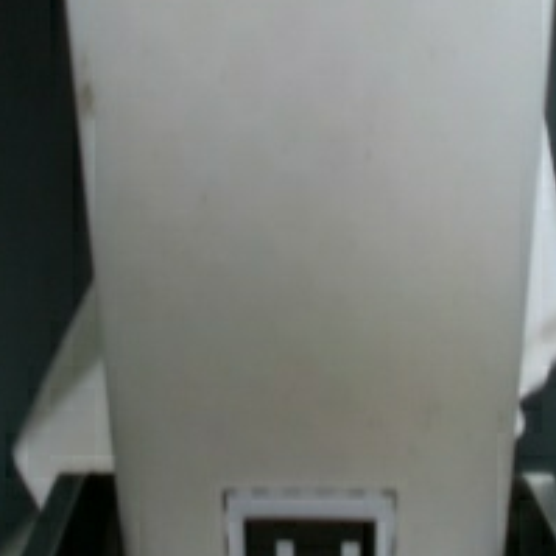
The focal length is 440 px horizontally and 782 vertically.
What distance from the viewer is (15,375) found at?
0.25m

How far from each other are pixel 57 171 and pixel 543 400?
0.27 meters

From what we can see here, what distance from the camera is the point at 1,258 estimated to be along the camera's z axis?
236 millimetres

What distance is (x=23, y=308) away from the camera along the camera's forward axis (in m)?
0.24

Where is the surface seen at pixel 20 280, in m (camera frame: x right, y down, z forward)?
(-0.138, 0.001, 0.238)

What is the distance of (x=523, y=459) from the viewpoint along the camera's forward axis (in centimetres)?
25.8

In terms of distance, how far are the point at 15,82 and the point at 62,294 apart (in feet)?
0.21

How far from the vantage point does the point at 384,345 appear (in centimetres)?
6.4

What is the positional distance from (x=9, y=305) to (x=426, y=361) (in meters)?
0.24

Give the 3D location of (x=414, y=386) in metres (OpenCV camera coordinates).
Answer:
(0.020, 0.009, 0.065)

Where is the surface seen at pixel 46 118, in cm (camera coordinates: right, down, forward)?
(-11.6, -4.5, 22.2)

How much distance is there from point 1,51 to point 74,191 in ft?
0.16

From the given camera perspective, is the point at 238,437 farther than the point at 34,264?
No

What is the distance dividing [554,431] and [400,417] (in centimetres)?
23.9

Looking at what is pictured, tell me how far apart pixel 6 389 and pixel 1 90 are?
95 millimetres

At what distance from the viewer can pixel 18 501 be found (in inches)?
10.43

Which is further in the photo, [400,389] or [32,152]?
[32,152]

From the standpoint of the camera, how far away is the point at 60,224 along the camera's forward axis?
23.2 centimetres

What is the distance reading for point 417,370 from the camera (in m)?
0.07

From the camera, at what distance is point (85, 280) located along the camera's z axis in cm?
23.8
